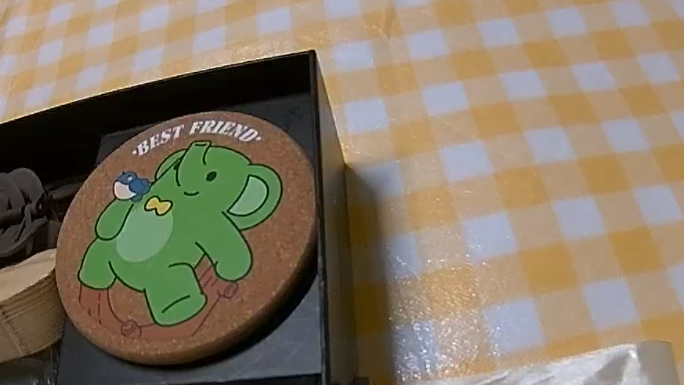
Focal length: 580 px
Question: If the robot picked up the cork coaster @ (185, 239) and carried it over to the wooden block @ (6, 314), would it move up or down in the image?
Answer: Down

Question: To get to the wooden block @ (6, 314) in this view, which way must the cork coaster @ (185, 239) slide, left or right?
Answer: Left

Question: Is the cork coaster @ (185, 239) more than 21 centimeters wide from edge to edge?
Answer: No

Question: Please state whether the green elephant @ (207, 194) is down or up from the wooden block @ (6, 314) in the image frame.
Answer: Up

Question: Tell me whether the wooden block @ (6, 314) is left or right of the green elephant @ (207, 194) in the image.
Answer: Left

